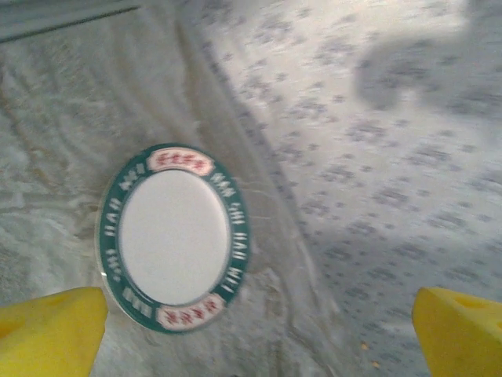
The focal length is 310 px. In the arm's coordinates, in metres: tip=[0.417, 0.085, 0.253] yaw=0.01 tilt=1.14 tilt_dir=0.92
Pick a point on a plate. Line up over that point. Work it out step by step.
Plate: at (173, 247)
Spot straight below the gripper: (13, 302)
Offset right in the image ~ 0.136 m
Offset up in the image ~ 0.058 m
Image right, in the arm's axes = (cos(yaw), sin(yaw)) = (cos(0.01), sin(0.01)) = (1.000, 0.010)
Image up, in the arm's axes = (-sin(yaw), cos(yaw)) = (-0.010, 1.000)
Move = offset right * image right + offset up * image up = 0.136 * (1.000, 0.010) + 0.058 * (-0.010, 1.000) = (0.135, 0.059) m
New position = tip + move = (0.417, 0.085) + (0.135, 0.059) = (0.552, 0.144) m
Length of the move = sqrt(0.135**2 + 0.059**2) = 0.147 m
Lined up before moving (within 0.02 m)? 0.147 >= 0.02, so no
